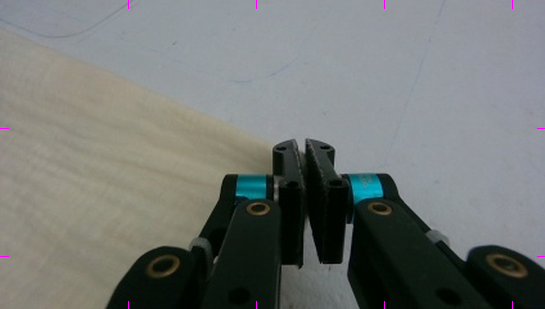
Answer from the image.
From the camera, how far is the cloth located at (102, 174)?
Around 0.131 metres.

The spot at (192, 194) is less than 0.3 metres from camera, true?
Yep.

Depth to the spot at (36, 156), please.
Around 0.136 metres.

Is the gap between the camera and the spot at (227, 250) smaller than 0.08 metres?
Yep.

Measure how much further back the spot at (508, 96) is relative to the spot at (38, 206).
Around 0.034 metres.

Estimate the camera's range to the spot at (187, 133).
Around 0.143 metres.

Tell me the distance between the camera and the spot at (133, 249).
Around 0.114 metres.

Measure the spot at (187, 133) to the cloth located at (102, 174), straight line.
Around 0.044 metres.

